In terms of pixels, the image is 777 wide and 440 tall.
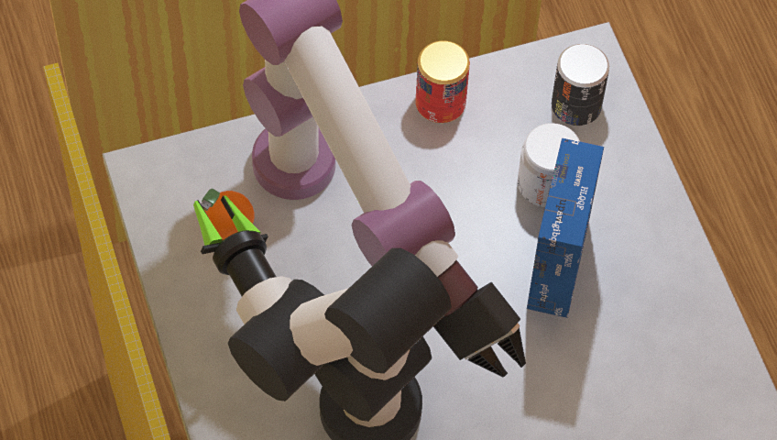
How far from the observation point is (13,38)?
4.05 metres

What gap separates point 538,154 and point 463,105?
0.18 m

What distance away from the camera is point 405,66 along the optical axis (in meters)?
3.64

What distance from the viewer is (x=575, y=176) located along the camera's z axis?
285.8 centimetres

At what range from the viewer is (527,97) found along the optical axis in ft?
10.37

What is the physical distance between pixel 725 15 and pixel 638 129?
1043 mm

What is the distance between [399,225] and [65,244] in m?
1.26

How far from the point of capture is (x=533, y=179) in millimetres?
3009

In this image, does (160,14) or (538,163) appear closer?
(538,163)

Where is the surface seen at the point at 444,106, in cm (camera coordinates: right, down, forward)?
(8.1, -16.2, 309.2)

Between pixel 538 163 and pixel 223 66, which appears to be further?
pixel 223 66

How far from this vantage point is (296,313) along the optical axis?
265.5cm

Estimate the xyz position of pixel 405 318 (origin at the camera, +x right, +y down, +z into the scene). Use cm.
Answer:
(2.0, 11.7, 257.1)

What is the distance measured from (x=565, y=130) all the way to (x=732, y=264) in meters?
0.93

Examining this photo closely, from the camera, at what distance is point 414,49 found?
3.61m

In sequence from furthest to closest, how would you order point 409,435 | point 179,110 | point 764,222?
point 764,222 > point 179,110 > point 409,435

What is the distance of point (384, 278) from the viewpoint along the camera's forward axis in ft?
8.48

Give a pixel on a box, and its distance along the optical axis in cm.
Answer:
(564, 227), 281.9 cm
